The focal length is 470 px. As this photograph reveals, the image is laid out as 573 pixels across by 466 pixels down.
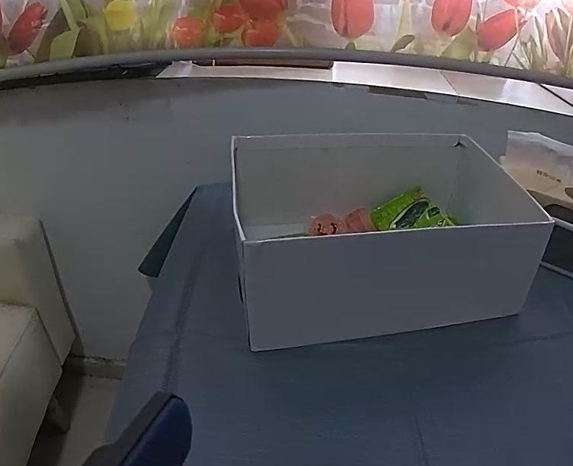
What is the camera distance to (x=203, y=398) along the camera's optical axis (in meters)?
0.370

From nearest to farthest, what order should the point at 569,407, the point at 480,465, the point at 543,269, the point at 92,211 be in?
the point at 480,465 < the point at 569,407 < the point at 543,269 < the point at 92,211

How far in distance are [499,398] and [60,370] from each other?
0.917 m

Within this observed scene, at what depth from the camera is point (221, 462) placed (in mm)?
321

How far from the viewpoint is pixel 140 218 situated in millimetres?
832

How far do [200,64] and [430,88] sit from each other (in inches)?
14.74

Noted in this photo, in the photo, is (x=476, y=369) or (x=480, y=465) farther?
(x=476, y=369)

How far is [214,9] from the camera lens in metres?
0.598

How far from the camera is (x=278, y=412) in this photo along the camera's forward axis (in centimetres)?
35.9

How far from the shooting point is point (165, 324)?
0.442 m

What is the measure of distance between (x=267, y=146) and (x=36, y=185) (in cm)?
54.2

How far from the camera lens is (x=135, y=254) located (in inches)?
34.70

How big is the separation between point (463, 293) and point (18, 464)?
82.7cm

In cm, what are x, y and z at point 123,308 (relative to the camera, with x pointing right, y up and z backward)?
(-36.0, -15.6, -96.6)

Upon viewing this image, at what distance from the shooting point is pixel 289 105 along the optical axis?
2.310 ft

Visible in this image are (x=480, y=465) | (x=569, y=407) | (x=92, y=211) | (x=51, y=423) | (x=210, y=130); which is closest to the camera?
(x=480, y=465)

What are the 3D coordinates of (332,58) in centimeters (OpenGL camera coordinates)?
(5.7, 24.9, -63.3)

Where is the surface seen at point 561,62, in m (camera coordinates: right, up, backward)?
(0.428, 0.287, -0.624)

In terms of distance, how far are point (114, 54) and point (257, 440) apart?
1.832 feet

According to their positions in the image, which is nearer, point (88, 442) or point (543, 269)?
point (543, 269)

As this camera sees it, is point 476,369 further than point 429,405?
Yes

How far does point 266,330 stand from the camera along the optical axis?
0.401 metres

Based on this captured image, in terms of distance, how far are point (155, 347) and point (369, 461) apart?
0.218 m
